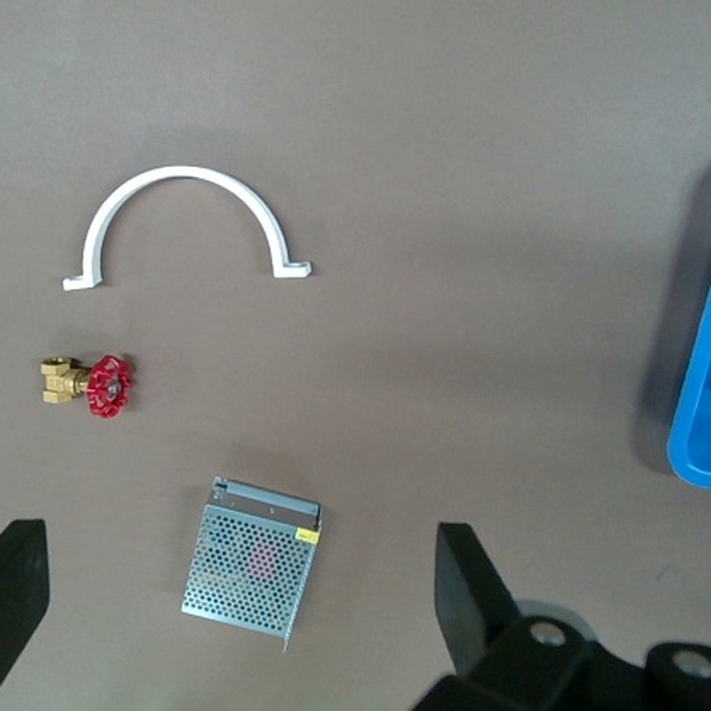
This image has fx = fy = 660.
Input: How far in the gripper's pointing direction does the red valve at pixel (109, 383) lie beyond the fingertips?
Output: 37.1 centimeters.
Input: Calculate the tool-frame translation, excluding approach, that aligns the gripper with the white half-round clamp at pixel (94, 244).
Output: Left 14.0 centimeters and up 8.3 centimeters.
Input: how far forward must the claw go to be level with the white half-round clamp at pixel (94, 244)
Output: 36.8 centimeters.
Input: right of the claw: the red valve at pixel (109, 383)? Yes or no?
Output: No.
